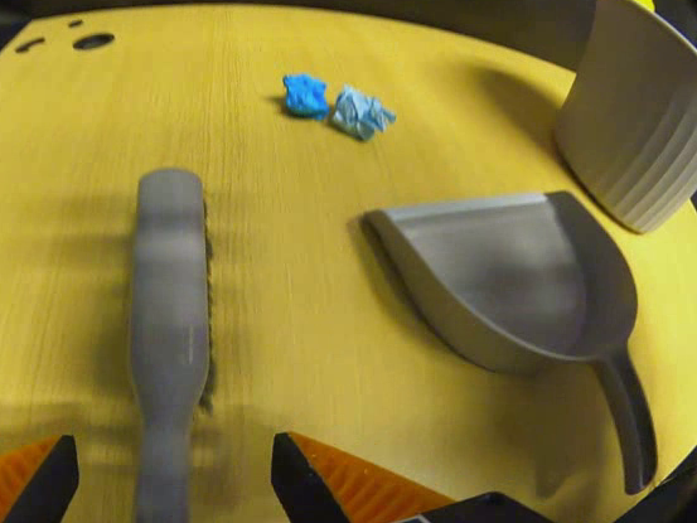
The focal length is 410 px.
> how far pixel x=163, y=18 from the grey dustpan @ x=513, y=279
55.5 cm
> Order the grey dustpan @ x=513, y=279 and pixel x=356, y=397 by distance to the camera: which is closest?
Should be pixel x=356, y=397.
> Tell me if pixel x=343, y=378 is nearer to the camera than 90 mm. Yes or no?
no
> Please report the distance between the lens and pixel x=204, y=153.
28.8 cm or so.
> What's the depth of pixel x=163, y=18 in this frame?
It's 43.1 cm away.
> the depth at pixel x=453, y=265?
Looks like 28.6 cm.
